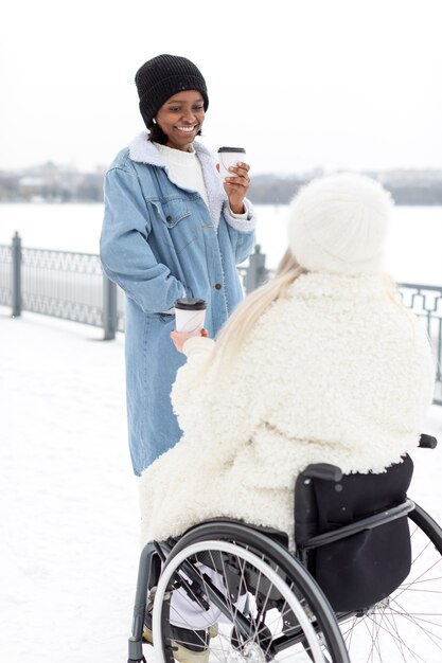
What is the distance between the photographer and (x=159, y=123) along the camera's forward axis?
2270mm

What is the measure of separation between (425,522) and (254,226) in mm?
1014

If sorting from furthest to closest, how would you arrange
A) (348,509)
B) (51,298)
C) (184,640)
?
(51,298), (184,640), (348,509)

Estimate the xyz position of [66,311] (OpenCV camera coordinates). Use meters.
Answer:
(-1.75, -0.22, 8.99)

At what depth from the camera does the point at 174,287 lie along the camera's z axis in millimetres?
2168

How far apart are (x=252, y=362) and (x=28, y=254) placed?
27.5 feet

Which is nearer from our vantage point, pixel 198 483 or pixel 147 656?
pixel 198 483

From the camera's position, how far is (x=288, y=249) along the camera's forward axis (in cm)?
163

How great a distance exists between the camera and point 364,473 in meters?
1.59

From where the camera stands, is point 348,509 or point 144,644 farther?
point 144,644

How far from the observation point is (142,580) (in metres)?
1.93

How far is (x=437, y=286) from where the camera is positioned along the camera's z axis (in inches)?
205

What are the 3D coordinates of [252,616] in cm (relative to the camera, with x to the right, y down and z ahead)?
(7, 67, 187)

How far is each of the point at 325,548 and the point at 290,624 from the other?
0.62 ft

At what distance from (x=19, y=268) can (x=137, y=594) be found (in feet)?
26.9

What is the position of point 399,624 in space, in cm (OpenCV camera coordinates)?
(58, 95, 257)

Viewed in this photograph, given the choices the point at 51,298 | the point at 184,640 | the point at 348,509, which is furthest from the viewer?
the point at 51,298

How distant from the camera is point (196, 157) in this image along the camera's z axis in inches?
94.3

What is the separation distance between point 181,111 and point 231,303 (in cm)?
58

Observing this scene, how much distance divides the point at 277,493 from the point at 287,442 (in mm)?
111

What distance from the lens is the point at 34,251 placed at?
941 cm

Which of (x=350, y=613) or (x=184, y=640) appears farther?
(x=184, y=640)

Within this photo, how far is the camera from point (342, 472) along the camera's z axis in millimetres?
1536
